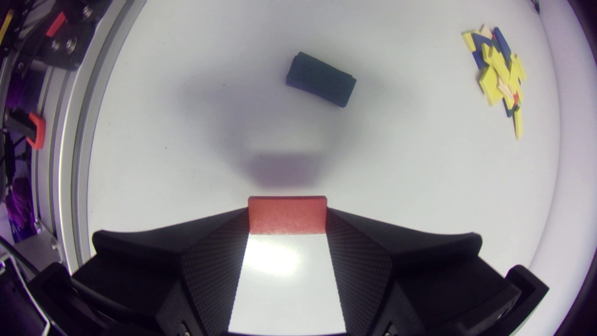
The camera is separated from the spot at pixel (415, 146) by 14.9 centimetres.
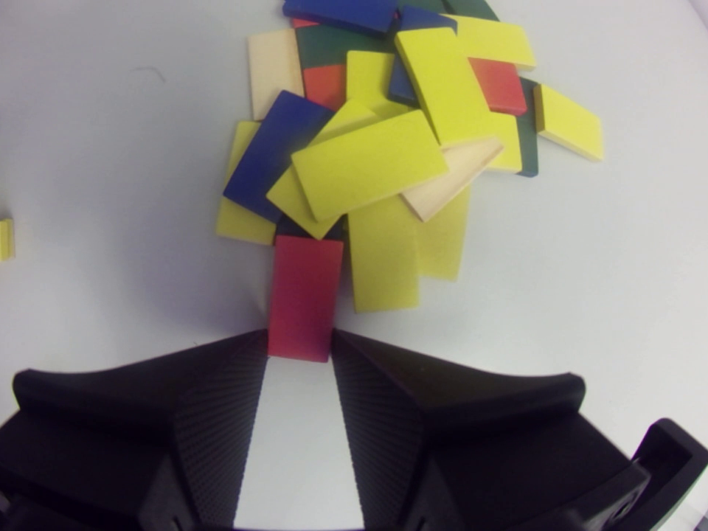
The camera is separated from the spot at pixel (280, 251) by 10.7 centimetres.
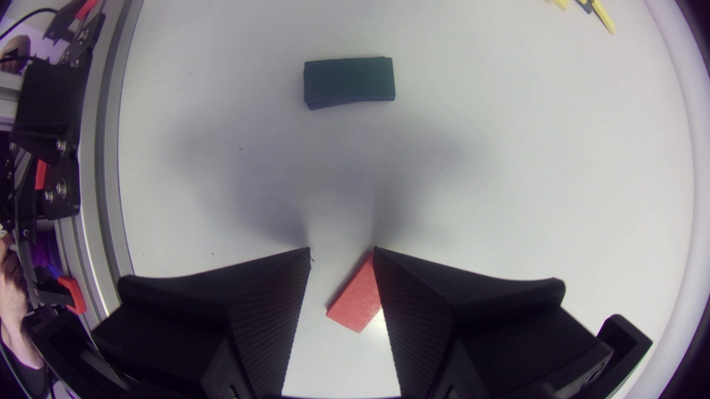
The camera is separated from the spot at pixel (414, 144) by 12.0 centimetres.
